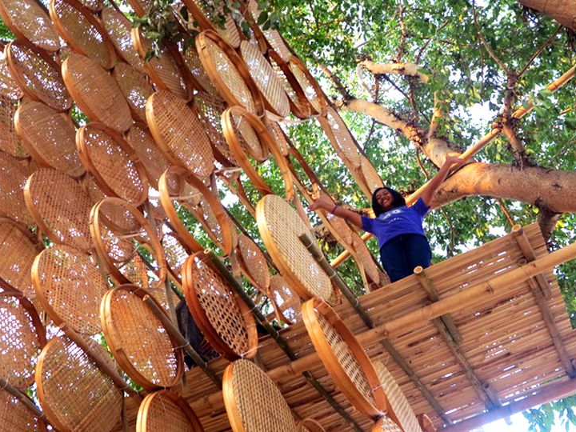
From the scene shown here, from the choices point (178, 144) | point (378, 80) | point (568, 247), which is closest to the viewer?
point (568, 247)

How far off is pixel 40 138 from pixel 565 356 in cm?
237

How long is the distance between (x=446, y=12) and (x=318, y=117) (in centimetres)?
188

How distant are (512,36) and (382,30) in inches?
86.9

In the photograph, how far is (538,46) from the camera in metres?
4.64

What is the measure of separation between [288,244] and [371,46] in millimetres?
4767

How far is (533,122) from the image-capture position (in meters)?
5.43

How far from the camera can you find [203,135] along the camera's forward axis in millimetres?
3521

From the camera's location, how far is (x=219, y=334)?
276cm

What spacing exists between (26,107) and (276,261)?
5.73 ft

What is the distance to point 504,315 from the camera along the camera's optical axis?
309 cm

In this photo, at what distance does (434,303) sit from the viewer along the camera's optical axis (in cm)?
283

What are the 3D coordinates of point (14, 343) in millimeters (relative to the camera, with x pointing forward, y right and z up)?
(3234, -1030, -480)

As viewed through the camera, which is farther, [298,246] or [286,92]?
[286,92]

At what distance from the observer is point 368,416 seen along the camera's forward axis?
2.58 m

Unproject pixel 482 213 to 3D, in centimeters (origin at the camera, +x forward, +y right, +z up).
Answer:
(616, 142, 2)

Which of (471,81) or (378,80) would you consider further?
(378,80)

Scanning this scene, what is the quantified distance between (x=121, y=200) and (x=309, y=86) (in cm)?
165

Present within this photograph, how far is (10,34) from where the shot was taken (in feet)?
20.4

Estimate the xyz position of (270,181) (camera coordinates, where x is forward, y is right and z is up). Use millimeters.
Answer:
(6662, -140, 272)

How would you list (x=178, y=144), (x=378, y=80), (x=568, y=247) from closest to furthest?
(x=568, y=247)
(x=178, y=144)
(x=378, y=80)

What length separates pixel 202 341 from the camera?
3.68 meters

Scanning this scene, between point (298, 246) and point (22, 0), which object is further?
point (22, 0)
